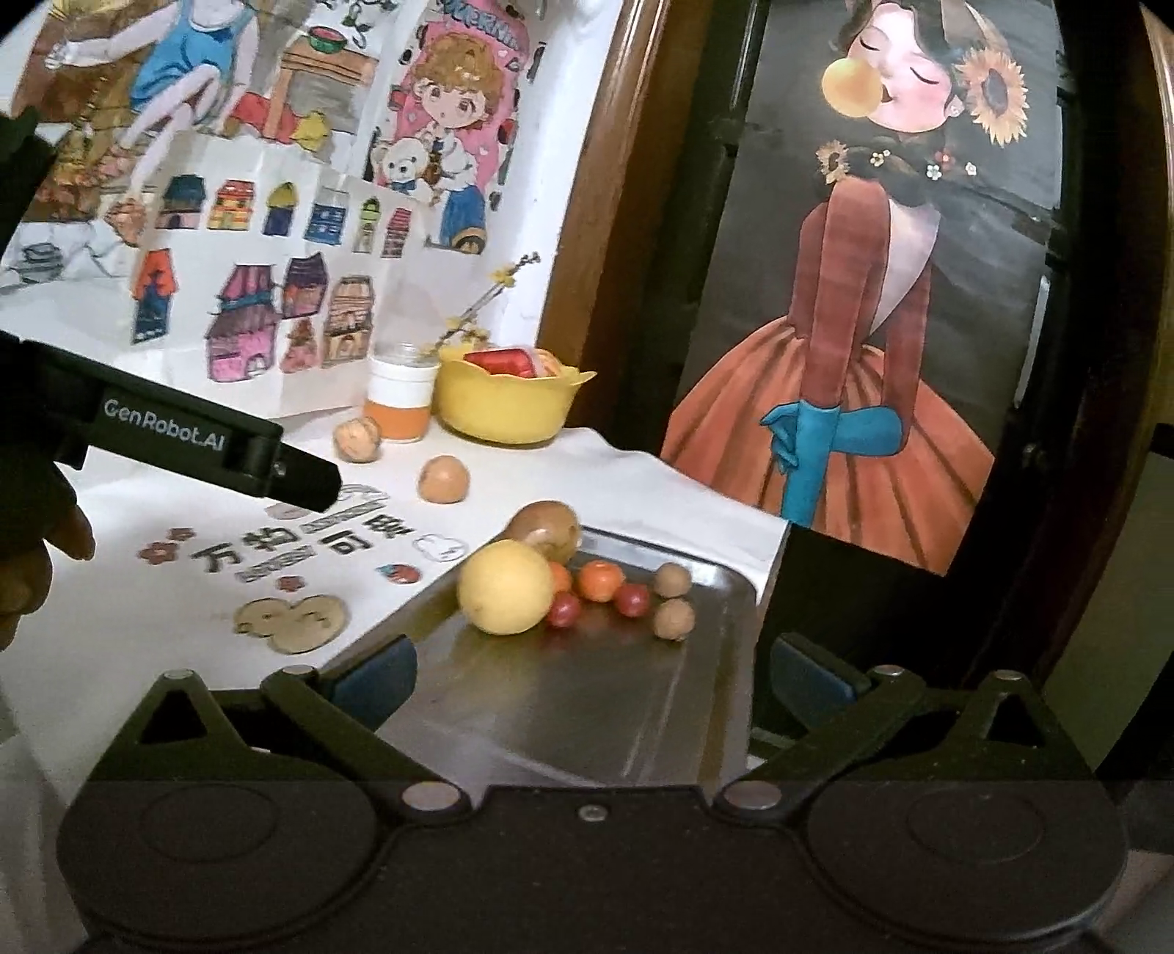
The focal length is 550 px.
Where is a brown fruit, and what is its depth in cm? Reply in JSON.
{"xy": [547, 528], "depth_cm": 38.6}
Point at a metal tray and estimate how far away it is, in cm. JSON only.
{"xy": [631, 704], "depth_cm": 28.7}
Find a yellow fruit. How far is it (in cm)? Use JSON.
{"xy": [504, 588], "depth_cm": 30.6}
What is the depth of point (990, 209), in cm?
66.6
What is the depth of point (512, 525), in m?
0.39
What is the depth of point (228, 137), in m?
0.31
